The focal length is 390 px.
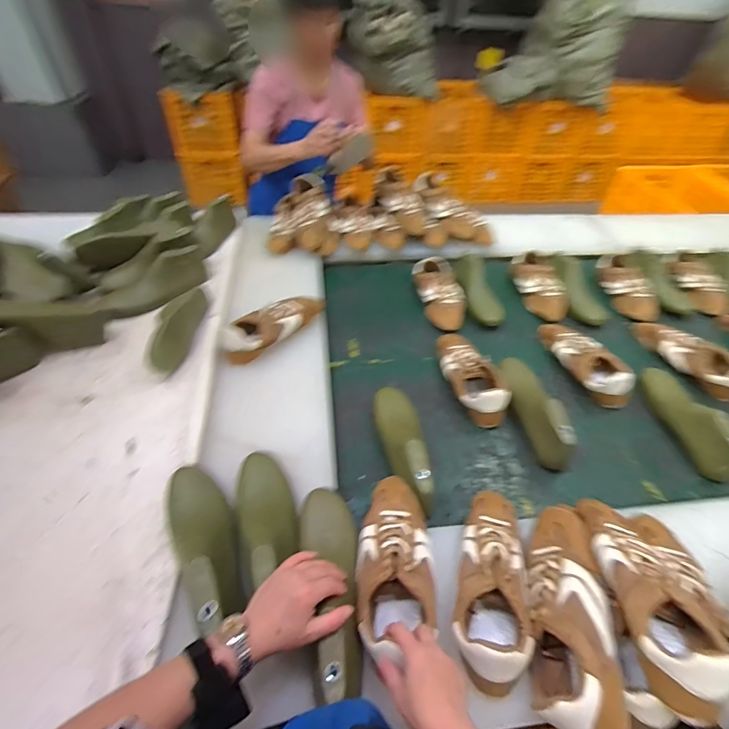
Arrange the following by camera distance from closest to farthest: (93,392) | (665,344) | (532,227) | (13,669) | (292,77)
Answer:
(13,669), (93,392), (665,344), (292,77), (532,227)

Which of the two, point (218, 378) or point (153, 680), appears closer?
point (153, 680)

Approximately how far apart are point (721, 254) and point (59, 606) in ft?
6.087

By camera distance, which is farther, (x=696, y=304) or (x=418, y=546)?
(x=696, y=304)

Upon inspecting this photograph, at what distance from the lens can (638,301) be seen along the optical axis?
111.2cm

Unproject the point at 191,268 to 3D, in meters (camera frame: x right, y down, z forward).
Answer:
(-0.464, -0.258, 1.039)

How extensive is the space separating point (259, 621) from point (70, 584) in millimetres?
324

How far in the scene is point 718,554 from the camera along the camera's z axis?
63.8 centimetres

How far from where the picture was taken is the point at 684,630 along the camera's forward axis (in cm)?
46.4

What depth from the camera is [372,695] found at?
1.570ft

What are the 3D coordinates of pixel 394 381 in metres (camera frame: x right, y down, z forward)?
(0.069, 0.039, 0.888)

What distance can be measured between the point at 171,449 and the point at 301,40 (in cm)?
123.1

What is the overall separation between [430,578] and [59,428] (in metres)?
0.707

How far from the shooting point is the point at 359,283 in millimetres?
1185

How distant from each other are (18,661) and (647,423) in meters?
1.130

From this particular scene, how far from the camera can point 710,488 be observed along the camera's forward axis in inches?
29.97

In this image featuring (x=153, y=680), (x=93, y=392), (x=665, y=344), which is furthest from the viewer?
(x=665, y=344)

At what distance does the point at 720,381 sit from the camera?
89.5 cm

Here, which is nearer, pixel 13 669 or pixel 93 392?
pixel 13 669

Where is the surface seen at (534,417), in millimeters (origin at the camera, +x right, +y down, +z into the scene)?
(332, 103, 759)

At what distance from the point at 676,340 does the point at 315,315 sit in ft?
2.940

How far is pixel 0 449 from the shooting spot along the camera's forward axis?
681 mm

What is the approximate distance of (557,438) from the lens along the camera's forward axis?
721 mm
